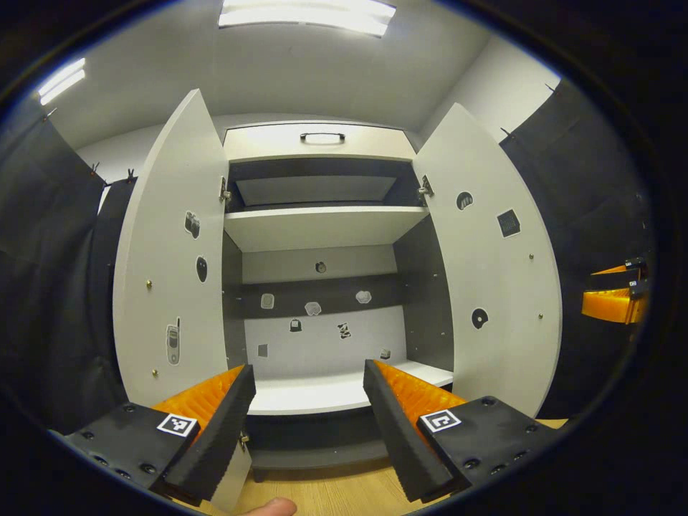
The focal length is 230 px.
Q1. Has the spot at pixel (428,236) got more than 0.74 m of space between it and the camera?
A) No
B) Yes
A1. A) No

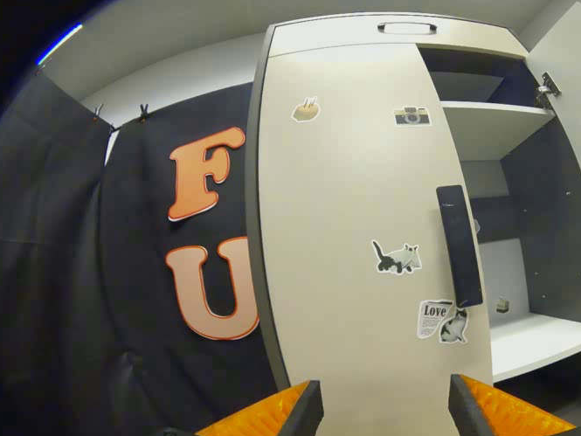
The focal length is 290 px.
Q2. Has the spot at pixel (528,181) got more than 0.8 m of space between it and the camera?
A) No
B) Yes
A2. A) No

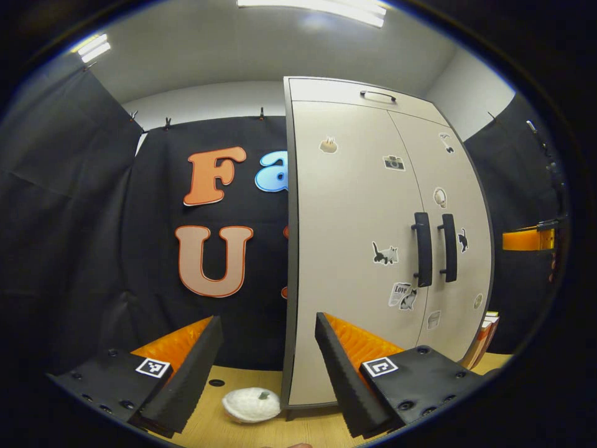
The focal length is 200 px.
Q3. Has the spot at pixel (216,101) got more than 1.2 m of space between it and the camera?
A) Yes
B) No
A3. A) Yes

